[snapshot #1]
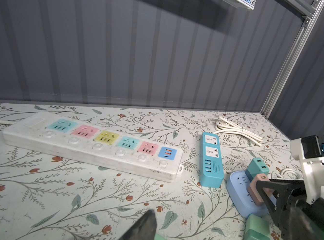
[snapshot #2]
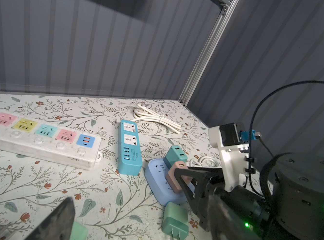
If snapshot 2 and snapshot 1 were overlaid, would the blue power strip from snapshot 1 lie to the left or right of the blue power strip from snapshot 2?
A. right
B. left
A
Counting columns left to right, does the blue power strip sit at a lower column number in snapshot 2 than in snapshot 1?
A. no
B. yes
B
